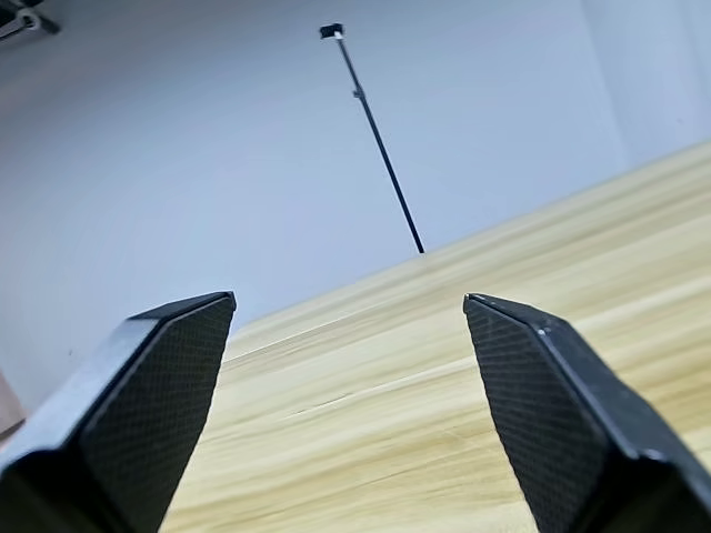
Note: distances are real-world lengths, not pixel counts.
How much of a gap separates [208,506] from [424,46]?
1.620 m

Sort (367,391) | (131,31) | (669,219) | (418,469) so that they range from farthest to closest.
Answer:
1. (131,31)
2. (669,219)
3. (367,391)
4. (418,469)

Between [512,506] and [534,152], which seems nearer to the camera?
[512,506]

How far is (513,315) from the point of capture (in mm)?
76

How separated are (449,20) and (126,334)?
168.6 centimetres

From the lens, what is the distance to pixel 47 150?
1509 mm

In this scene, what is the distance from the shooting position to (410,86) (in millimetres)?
1400

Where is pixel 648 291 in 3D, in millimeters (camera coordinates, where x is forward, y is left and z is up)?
(292, -253, -5)

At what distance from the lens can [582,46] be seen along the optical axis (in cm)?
134.1

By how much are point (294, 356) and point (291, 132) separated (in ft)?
4.103

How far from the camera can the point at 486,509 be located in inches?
6.74

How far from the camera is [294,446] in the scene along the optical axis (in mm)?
290

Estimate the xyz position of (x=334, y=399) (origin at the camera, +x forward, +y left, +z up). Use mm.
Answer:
(337, 23, -115)

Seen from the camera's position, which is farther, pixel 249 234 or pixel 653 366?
pixel 249 234

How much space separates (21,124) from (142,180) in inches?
22.00

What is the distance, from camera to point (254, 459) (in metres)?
0.297

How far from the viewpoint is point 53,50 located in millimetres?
1349

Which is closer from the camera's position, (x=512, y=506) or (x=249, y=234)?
(x=512, y=506)

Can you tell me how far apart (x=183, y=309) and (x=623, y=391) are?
8.6 cm

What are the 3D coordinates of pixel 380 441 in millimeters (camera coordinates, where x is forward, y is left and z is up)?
(252, -17, -117)

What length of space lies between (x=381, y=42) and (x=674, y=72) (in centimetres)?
123.1

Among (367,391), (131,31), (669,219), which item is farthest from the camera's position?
(131,31)

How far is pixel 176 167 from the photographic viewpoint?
152.7 cm
